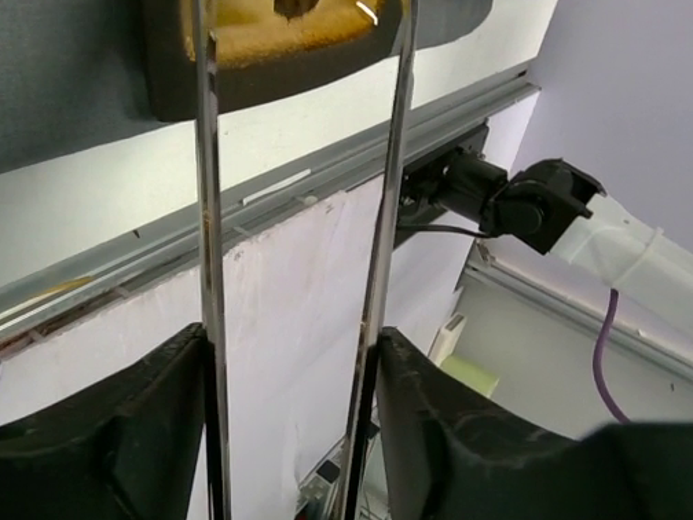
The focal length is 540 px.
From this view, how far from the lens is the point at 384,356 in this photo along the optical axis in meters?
0.125

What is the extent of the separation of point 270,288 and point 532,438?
34.9cm

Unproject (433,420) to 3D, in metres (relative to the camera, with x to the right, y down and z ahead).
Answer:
(0.013, 0.024, 0.081)

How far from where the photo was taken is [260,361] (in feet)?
1.511

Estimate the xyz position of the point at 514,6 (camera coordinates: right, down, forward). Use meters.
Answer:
(0.169, -0.256, 0.560)

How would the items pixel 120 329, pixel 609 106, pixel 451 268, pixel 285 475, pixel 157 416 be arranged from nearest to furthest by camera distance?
pixel 157 416
pixel 120 329
pixel 285 475
pixel 609 106
pixel 451 268

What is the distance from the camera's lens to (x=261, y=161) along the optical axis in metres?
0.336

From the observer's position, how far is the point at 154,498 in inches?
3.73

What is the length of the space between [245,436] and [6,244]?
1.161 ft

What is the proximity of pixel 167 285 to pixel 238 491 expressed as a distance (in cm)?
36.7

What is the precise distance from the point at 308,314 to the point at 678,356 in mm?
672

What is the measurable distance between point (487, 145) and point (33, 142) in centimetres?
59.5

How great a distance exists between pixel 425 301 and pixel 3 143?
716 millimetres

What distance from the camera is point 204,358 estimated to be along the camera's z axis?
134 mm

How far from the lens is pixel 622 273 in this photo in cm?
51.6

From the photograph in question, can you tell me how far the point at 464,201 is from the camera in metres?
0.577

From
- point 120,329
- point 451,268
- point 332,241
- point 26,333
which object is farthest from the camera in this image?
point 451,268

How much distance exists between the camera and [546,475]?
0.144 ft

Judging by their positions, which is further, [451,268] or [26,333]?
[451,268]

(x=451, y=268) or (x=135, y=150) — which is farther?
(x=451, y=268)

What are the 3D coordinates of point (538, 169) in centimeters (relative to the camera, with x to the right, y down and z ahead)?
(18.8, -8.8, 54.5)

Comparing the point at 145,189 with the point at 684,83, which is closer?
the point at 145,189

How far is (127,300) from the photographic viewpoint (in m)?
0.286
